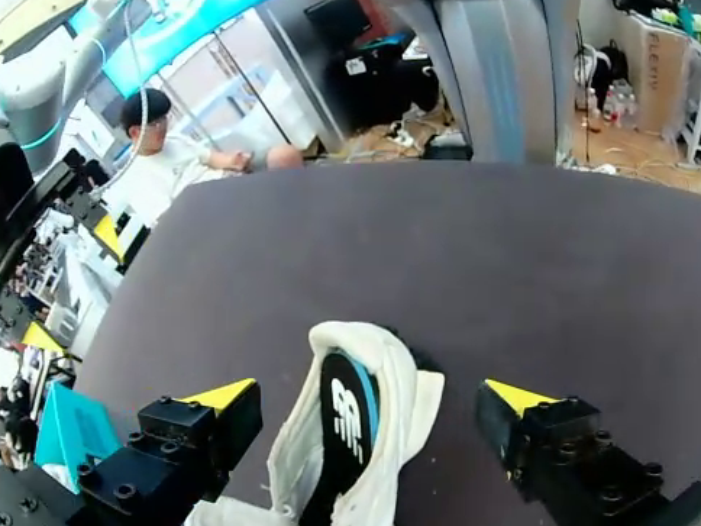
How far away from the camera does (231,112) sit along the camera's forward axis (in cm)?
258.2

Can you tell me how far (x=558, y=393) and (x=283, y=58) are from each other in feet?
6.345

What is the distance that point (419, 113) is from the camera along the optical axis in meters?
1.928

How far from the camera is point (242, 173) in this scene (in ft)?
4.112

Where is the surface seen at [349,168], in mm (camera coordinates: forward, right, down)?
(506, -2, -160)

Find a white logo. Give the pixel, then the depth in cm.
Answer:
[346, 438], 19.0 cm

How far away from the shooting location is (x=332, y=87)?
1.733m

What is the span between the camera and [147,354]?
47.4cm

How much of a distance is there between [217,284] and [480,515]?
1.576ft

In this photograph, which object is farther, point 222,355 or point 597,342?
point 222,355

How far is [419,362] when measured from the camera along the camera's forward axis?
271 millimetres

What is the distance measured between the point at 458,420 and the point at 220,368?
1.005ft

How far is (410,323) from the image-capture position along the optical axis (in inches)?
11.75

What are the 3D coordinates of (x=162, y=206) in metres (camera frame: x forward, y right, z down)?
(1.115, -0.800, -0.241)

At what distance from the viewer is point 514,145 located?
1.973ft

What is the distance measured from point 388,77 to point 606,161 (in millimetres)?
1418

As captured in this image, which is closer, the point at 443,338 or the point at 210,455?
the point at 210,455

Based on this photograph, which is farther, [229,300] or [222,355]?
[229,300]
